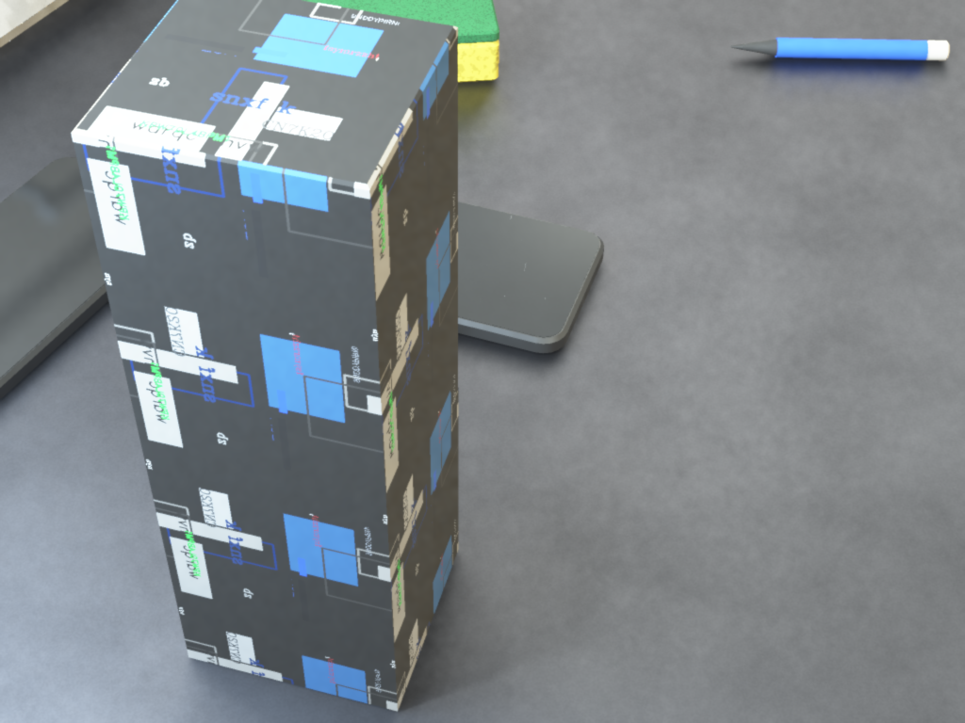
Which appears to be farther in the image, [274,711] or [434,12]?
[434,12]

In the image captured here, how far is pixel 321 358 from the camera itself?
36.6 centimetres

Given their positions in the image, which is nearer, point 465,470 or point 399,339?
point 399,339

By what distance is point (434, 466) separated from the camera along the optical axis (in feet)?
1.472

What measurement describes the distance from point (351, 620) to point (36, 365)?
0.199 metres

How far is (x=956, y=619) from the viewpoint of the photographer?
497mm

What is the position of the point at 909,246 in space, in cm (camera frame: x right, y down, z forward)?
(17.7, -4.8, 62.9)

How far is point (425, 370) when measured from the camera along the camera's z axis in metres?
0.411

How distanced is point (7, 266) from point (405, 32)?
0.967 feet

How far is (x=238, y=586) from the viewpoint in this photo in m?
0.446

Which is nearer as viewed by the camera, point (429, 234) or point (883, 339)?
point (429, 234)

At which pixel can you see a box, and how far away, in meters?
(290, 326), 0.361 meters

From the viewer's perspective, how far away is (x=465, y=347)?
584 millimetres

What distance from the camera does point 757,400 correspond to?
1.858 feet

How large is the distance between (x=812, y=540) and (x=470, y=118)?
0.883 ft

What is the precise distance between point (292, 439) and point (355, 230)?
0.078 metres

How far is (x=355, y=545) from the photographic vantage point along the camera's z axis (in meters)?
0.415

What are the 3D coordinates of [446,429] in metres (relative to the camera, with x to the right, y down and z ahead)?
(-0.011, 0.020, 0.454)
